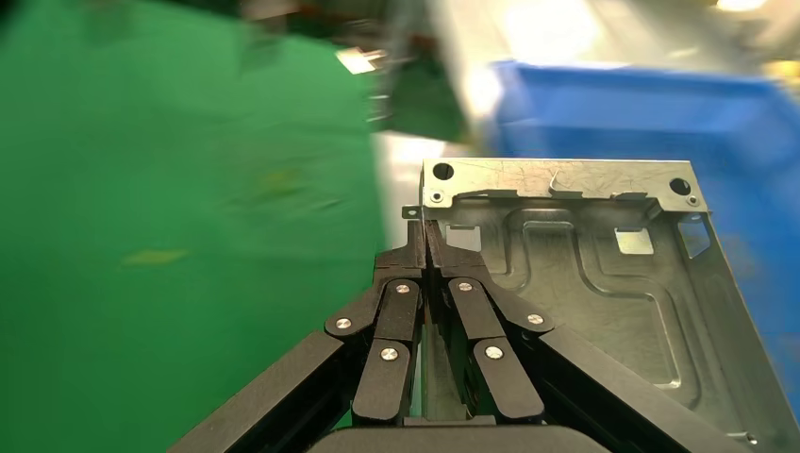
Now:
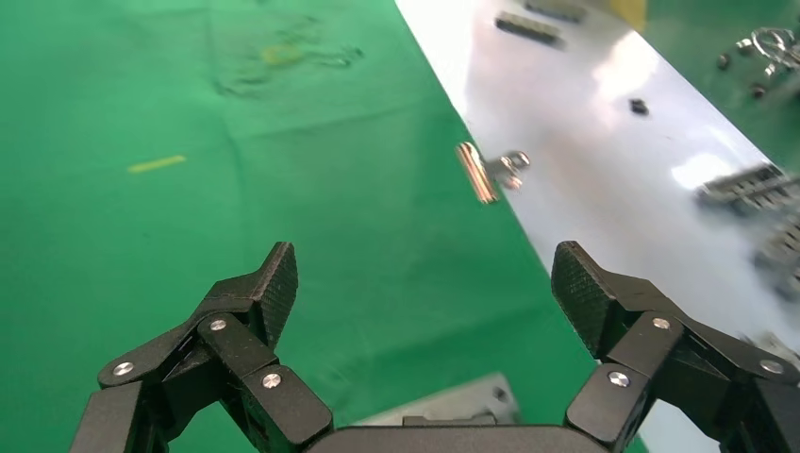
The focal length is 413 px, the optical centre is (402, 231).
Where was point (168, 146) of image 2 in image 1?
[175, 250]
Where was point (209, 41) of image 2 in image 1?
[227, 156]
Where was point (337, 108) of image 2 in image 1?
[312, 243]
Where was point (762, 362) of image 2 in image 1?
on the gripper
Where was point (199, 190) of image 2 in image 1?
[191, 295]
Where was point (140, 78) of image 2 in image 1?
[164, 179]
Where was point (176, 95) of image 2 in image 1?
[190, 203]
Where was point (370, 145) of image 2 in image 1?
[329, 283]
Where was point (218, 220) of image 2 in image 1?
[201, 325]
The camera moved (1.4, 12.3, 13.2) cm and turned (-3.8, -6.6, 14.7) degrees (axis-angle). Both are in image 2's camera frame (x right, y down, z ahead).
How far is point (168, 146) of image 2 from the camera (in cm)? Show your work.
Match in image 1: (175, 250)
Lens distortion: small
Without the rotation = (175, 250) rotated by (3.8, 6.6, -14.7) degrees = (242, 270)
Shift in y = 270 - 146 = 124 px
Pixels from centre = 270 - 231 = 39 px
Depth = (focal length · move down - pixels from centre · move ahead) / shift = (413 · 12.3 - 39 · 13.2) / 124 = (5079.9 - 514.8) / 124 = 4565.1 / 124 = 36.8 cm
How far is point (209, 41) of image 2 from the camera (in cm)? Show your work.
Match in image 1: (227, 156)
Lens distortion: small
Without the rotation = (227, 156) rotated by (3.8, 6.6, -14.7) degrees = (263, 171)
Shift in y = 171 - 41 = 130 px
Pixels from centre = 171 - 231 = -60 px
Depth = (focal length · move down - pixels from centre · move ahead) / shift = (413 · 12.3 - (-60) · 13.2) / 130 = (5079.9 - (-792)) / 130 = 5871.9 / 130 = 45.2 cm
